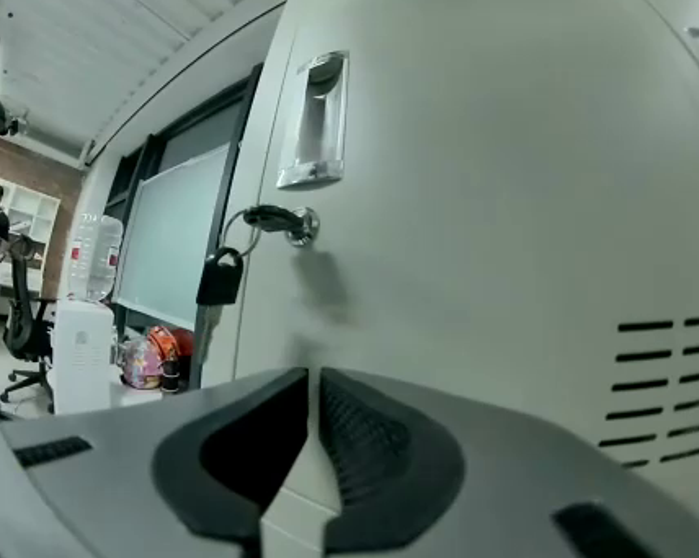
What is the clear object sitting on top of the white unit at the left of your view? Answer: A large water bottle
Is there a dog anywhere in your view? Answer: No, there isn't.
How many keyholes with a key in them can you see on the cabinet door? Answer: One
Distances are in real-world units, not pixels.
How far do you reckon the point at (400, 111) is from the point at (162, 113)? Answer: 2882 millimeters.
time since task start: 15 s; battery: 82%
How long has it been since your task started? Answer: It has been 15 seconds since my task started.
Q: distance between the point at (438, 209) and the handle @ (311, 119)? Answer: 98 millimeters.
